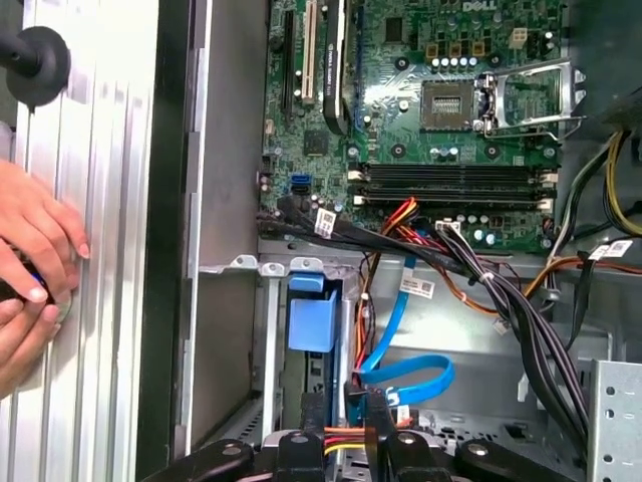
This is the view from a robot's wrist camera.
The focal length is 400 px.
measured depth of the spot at pixel (414, 285) (centimetres):
29
the spot at pixel (492, 56) distance to camera (centimetres):
32
estimated 3D distance, the spot at pixel (279, 116) to the spot at pixel (388, 298) (centimetres):
19
depth at the spot at pixel (115, 360) (centimetres):
40
depth reading for the spot at pixel (266, 51) (centimetres):
36
d(the spot at pixel (189, 178), the spot at pixel (492, 56)) (centimetres):
27
which nearer the spot at pixel (189, 178) vs the spot at pixel (279, 116):
spot at pixel (189, 178)
